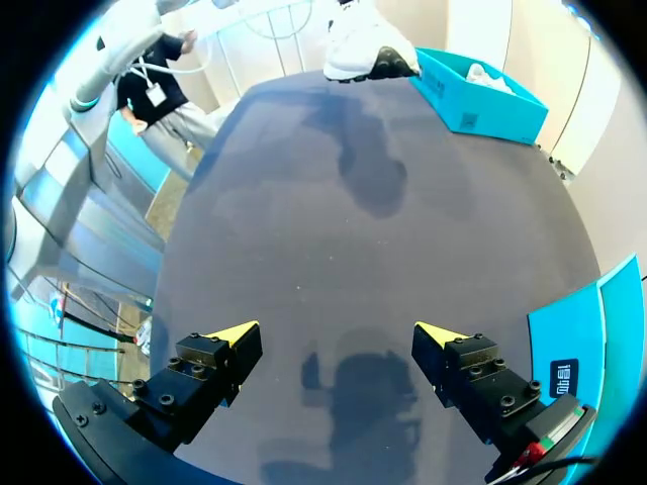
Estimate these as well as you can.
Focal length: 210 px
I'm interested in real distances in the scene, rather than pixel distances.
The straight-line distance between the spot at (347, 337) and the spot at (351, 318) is 2.5 centimeters.
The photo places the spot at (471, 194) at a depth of 30.9 centimeters.
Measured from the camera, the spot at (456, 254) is 26.9 centimeters away.
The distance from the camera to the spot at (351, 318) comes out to 25.2 centimeters.
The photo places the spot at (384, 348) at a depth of 23.1 centimeters.
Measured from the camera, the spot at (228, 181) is 39.4 centimeters away.
